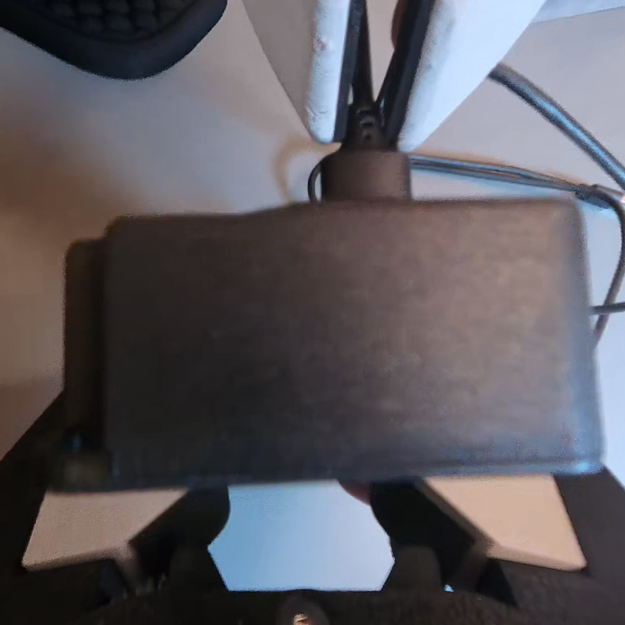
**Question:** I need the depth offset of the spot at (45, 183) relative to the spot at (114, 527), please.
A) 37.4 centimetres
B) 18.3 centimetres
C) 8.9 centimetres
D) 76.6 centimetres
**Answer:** B

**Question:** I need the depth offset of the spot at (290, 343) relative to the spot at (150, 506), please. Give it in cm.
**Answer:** -2.4 centimetres

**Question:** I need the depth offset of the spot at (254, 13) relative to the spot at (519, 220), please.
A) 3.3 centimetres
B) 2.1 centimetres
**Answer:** B

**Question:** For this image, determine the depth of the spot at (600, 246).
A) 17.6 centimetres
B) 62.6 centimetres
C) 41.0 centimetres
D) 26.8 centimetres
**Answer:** D

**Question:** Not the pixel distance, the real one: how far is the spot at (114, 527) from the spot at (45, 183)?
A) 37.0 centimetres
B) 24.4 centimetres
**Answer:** B

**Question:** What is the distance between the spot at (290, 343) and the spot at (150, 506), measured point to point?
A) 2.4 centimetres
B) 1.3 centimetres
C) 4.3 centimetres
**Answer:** C

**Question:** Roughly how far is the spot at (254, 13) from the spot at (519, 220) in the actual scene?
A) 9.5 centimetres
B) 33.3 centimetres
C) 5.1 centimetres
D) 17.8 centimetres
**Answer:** C

